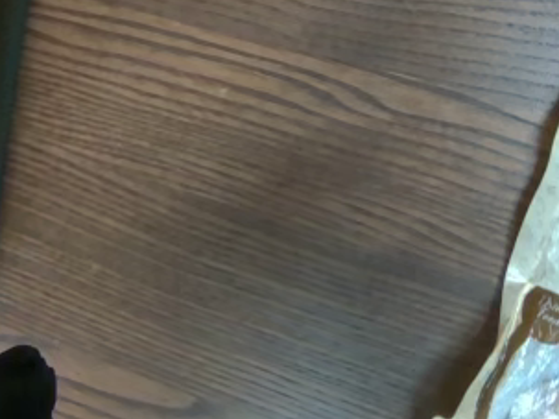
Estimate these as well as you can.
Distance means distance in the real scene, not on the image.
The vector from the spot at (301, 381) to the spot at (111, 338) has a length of 3.7 inches.
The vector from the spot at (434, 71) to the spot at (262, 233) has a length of 4.0 inches.
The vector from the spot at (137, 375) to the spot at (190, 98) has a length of 5.3 inches.
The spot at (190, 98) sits 10.6 inches from the camera.
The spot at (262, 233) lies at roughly 10.6 inches from the camera.
